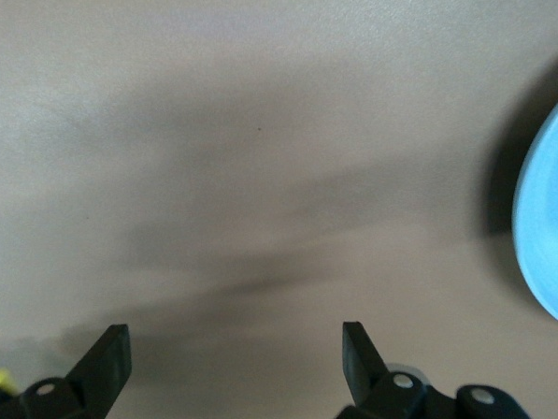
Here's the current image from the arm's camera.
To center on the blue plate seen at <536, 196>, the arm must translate right.
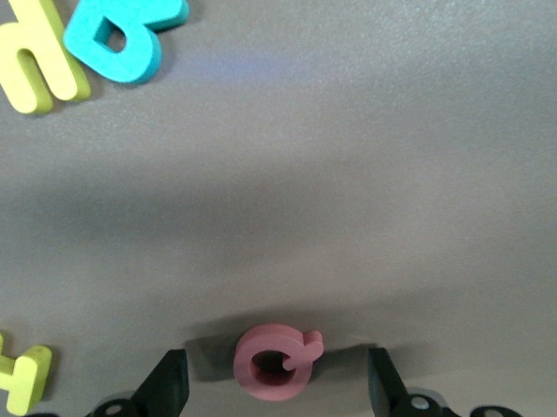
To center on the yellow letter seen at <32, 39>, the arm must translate left.
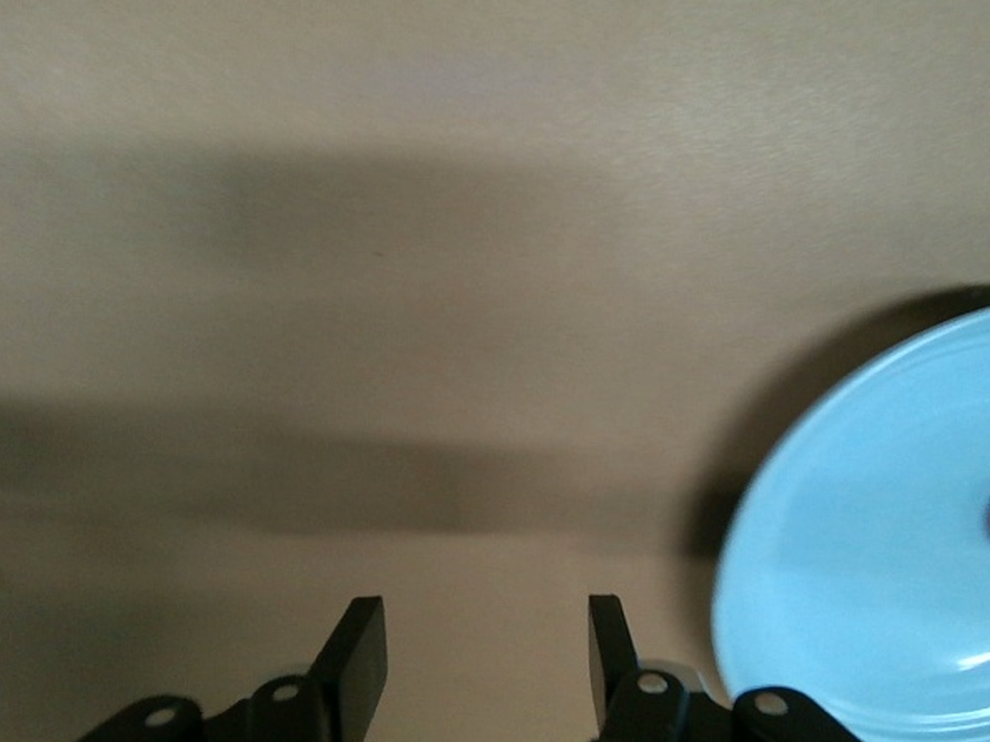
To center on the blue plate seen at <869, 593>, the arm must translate right.
